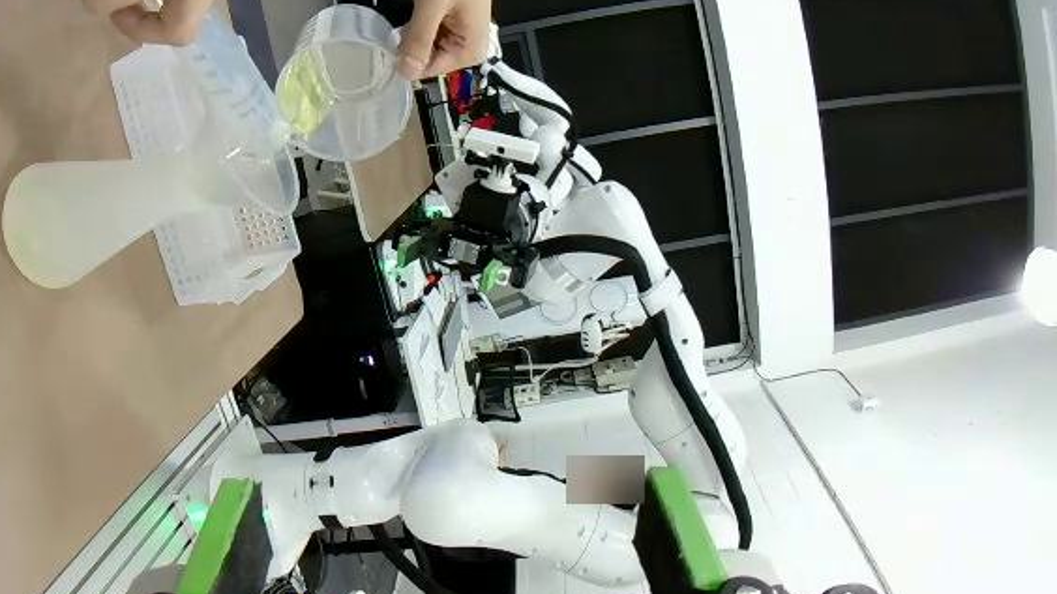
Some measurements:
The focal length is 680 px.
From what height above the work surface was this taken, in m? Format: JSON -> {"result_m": 0.398}
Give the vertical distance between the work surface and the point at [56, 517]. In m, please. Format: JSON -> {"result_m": 0.000}
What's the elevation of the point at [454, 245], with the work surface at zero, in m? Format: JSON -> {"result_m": 0.303}
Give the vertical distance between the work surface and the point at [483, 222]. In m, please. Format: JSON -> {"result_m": 0.334}
